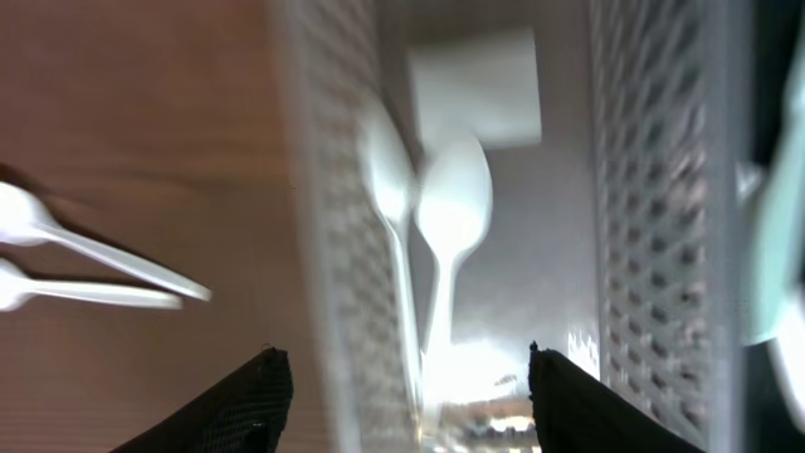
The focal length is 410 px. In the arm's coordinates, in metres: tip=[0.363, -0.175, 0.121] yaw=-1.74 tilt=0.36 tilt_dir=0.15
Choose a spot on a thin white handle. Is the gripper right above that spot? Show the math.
Thin white handle: at (110, 256)
Spot straight below the gripper: (431, 263)
Offset right in the image ≈ -0.198 m
Offset up in the image ≈ -0.003 m
Image right, in the arm's axes = (cos(yaw), sin(yaw)) = (cos(-1.74), sin(-1.74)) = (-0.168, -0.986)
Image up, in the arm's axes = (-sin(yaw), cos(yaw)) = (0.986, -0.168)
Move = offset right × image right + offset up × image up = -0.198 × (-0.168, -0.986) + (-0.003) × (0.986, -0.168) = (0.030, 0.196) m
Target = tip + move = (0.363, -0.175) + (0.030, 0.196) = (0.393, 0.021) m
Length of the move = √(0.030² + 0.196²) = 0.198 m
Lined up (within 0.02 m)? 0.198 ≥ 0.02, so no
